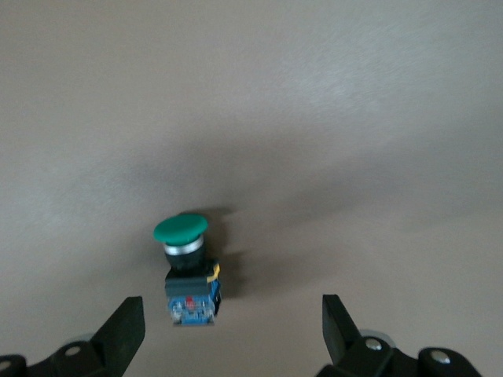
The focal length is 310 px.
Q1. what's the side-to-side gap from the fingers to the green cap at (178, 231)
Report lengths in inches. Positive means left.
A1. 1.7

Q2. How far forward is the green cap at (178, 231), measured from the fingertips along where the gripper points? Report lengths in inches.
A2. 2.3

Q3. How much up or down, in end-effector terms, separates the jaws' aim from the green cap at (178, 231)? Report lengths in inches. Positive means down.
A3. -0.9

